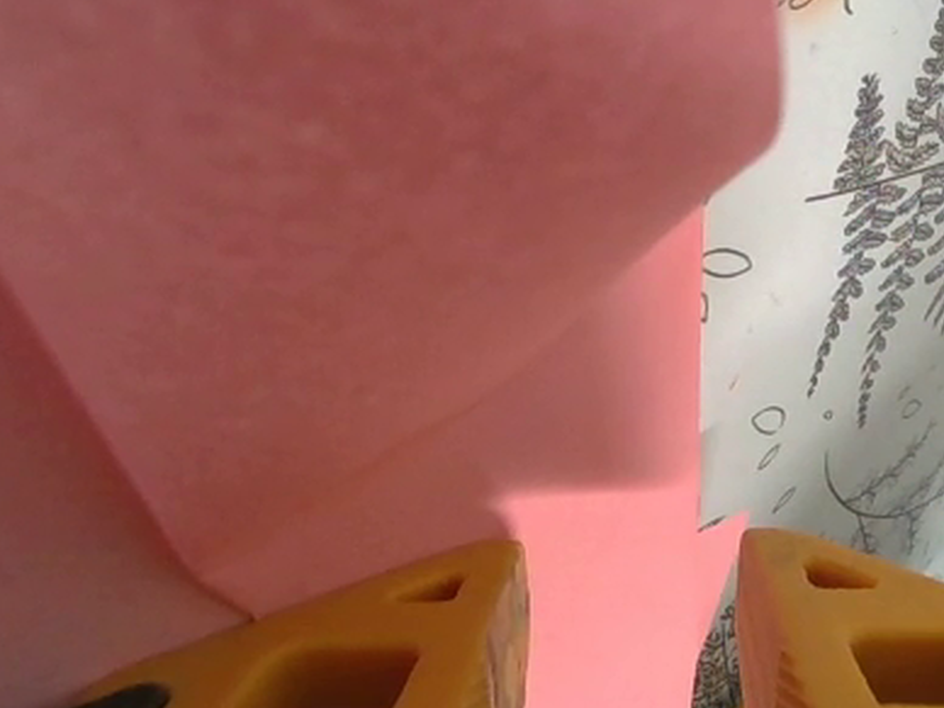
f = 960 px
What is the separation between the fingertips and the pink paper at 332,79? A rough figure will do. Roughly 6 centimetres
